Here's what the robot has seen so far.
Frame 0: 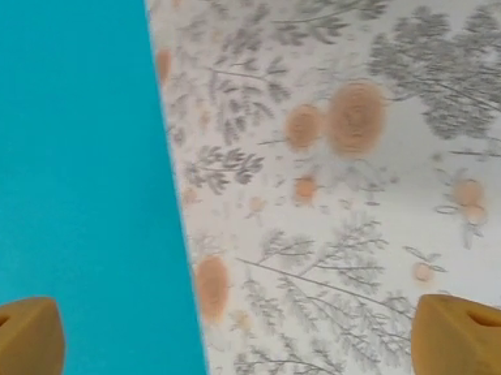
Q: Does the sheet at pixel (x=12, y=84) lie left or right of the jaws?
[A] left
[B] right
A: A
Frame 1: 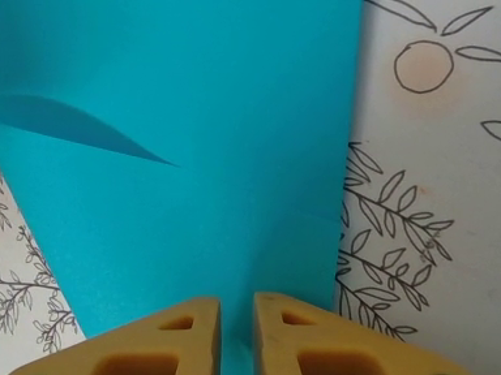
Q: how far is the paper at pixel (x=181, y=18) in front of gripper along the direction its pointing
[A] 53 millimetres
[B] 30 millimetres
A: B
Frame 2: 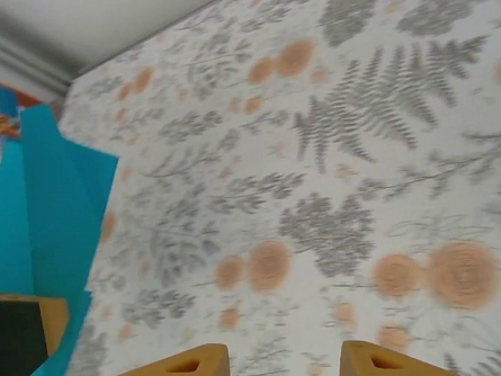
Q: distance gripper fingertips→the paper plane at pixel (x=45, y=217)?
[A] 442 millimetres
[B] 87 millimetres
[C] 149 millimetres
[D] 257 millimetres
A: D
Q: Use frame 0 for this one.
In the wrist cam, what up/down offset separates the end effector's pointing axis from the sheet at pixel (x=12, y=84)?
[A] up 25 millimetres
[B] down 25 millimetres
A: A
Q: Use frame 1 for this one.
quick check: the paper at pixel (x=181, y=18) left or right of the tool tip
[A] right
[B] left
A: B
